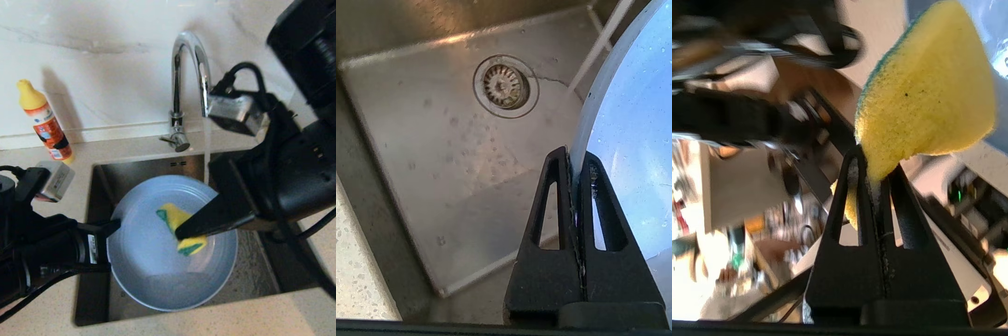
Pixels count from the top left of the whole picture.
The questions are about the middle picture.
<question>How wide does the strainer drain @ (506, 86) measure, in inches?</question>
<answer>4.4</answer>
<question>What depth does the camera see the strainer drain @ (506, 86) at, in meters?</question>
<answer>0.515</answer>
